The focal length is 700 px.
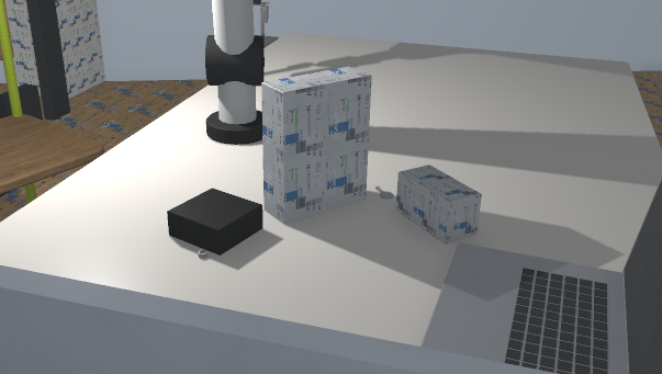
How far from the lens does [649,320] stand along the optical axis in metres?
0.765

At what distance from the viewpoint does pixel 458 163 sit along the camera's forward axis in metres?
1.352

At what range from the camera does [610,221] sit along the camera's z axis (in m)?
1.153

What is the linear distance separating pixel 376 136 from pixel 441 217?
444 mm

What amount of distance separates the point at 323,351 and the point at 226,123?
1107mm

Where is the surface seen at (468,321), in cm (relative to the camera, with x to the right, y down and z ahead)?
(17.0, 16.7, 87.6)

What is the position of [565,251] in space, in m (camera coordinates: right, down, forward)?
(0.353, 0.097, 1.060)

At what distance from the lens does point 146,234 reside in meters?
1.079

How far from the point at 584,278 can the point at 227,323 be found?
2.365 ft

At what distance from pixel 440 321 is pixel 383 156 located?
0.554 m

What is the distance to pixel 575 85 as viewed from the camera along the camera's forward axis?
1840mm

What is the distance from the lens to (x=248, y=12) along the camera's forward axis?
4.338 ft

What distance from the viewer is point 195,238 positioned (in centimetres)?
104.3

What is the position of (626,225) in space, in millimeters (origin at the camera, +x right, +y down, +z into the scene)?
(477, 62, 1141)

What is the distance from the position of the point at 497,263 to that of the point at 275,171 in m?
0.364

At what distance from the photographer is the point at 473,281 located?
0.959 metres

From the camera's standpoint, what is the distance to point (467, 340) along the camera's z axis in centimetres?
84.2

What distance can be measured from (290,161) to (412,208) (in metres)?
0.212
